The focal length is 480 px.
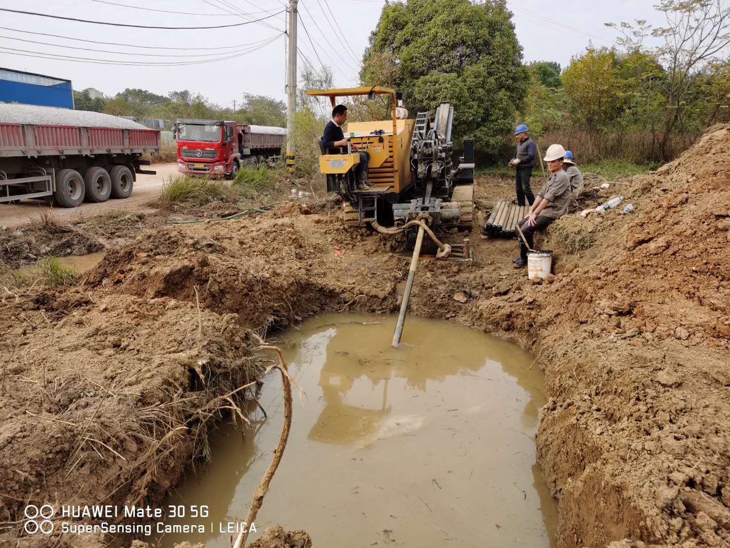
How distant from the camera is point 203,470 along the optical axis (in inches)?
134

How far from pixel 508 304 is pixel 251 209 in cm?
700

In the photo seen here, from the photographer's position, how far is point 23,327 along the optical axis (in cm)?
408

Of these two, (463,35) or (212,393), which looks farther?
(463,35)

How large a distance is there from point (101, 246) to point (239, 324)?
5.19 meters

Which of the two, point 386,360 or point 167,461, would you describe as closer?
point 167,461

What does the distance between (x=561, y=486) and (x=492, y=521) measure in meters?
0.52

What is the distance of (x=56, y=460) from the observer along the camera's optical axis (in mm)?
2645

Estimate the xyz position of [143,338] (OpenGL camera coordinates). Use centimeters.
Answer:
(-182, -53, -398)

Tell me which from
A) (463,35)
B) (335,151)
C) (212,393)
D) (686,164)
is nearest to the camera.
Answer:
(212,393)

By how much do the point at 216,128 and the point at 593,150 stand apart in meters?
12.4

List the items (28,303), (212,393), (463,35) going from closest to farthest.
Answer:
(212,393), (28,303), (463,35)

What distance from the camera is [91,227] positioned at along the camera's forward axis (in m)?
9.38

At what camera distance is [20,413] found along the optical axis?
2.86m

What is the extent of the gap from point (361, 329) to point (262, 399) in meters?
1.71

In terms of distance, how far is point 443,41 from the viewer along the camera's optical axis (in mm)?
15109

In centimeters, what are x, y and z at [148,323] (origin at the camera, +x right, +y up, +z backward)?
(-190, -44, -424)

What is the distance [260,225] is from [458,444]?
564 centimetres

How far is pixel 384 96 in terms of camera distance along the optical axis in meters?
15.1

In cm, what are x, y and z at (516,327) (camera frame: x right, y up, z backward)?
(172, -61, -549)

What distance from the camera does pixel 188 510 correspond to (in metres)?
3.10

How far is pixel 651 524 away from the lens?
213 cm
